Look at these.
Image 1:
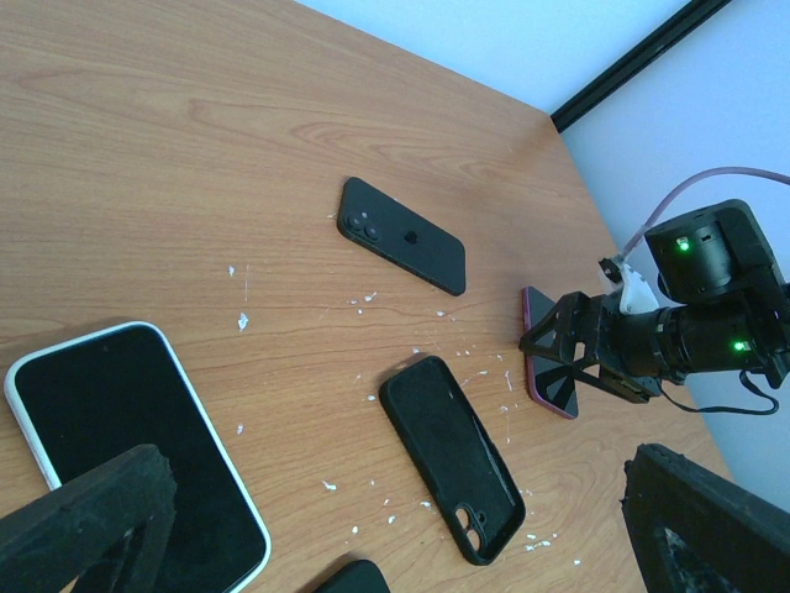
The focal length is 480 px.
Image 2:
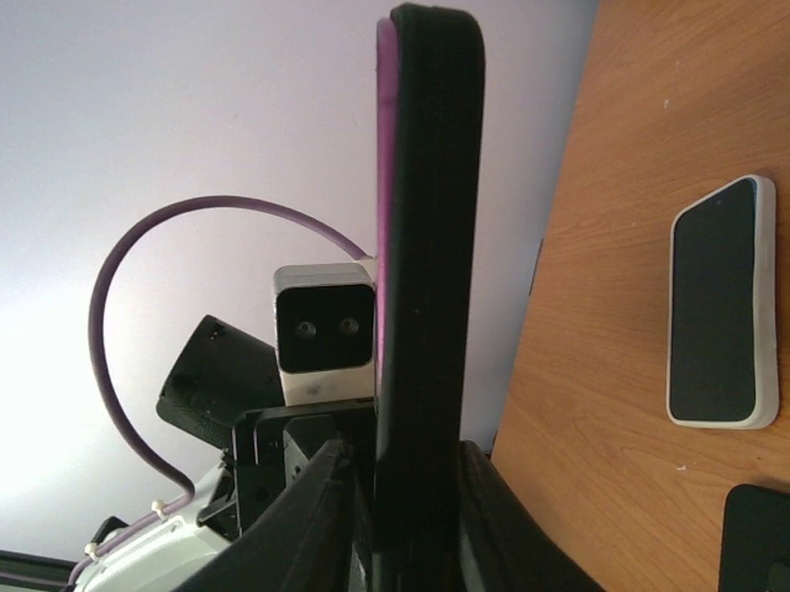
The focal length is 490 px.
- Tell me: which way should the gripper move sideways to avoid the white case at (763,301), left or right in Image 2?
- Left.
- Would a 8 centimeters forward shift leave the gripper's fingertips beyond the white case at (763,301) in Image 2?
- Nope.
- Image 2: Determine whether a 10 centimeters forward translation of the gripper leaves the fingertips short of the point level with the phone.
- Yep.
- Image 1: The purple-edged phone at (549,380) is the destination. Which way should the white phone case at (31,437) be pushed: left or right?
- Right.
